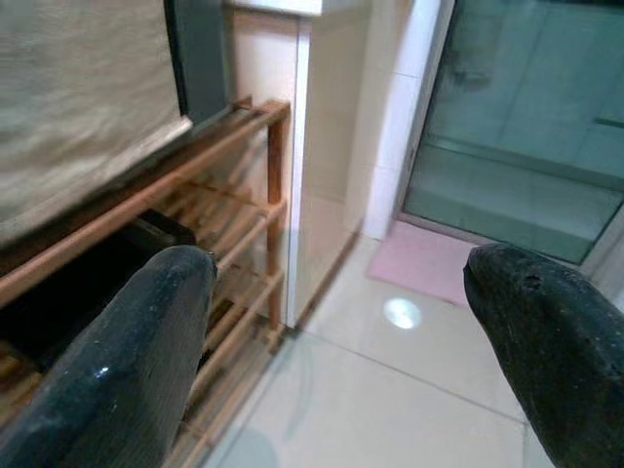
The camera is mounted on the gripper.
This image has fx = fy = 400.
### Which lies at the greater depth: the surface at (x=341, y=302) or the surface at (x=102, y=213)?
the surface at (x=341, y=302)

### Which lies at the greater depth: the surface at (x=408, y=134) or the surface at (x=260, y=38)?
the surface at (x=408, y=134)

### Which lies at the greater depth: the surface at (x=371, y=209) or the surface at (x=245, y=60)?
the surface at (x=371, y=209)

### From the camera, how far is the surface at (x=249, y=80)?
60.6 cm

